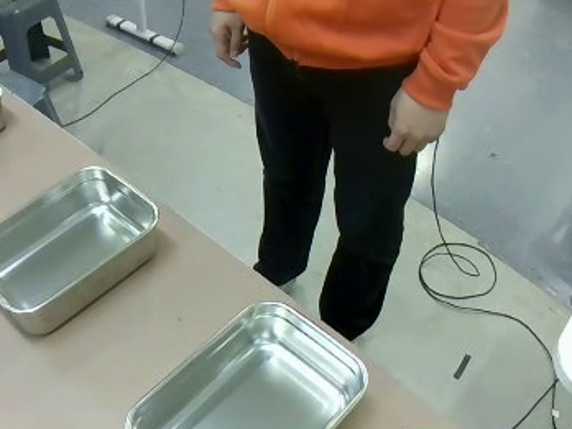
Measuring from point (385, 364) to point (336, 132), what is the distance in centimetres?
76.7

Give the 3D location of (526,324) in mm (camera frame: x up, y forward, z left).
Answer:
(-312, 1680, -739)

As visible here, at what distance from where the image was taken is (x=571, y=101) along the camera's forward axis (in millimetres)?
2587

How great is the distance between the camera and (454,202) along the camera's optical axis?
202.1 centimetres

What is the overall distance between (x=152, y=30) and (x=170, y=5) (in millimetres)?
290

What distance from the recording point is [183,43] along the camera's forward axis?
8.695 ft

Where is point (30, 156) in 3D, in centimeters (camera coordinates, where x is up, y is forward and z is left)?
(8.1, 71.6, 32.8)

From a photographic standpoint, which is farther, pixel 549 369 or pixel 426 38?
pixel 549 369

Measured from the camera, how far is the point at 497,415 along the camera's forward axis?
4.818 ft

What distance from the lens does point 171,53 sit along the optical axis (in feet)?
8.459

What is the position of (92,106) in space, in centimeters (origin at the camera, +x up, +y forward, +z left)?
(45.7, 230.2, 77.2)

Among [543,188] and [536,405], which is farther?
[543,188]

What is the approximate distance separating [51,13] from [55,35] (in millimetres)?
552

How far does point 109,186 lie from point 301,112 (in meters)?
0.591

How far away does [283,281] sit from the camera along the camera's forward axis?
1.629 metres

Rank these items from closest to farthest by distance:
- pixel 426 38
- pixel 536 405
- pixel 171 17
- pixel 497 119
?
pixel 426 38 < pixel 536 405 < pixel 497 119 < pixel 171 17

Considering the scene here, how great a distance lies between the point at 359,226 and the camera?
1199 millimetres

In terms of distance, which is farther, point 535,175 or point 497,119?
point 497,119

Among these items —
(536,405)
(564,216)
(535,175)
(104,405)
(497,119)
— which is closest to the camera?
(104,405)

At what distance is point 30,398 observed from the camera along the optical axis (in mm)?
486

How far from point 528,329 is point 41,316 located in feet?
5.017

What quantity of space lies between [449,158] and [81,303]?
6.081 ft

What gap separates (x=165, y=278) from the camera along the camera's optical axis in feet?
1.947
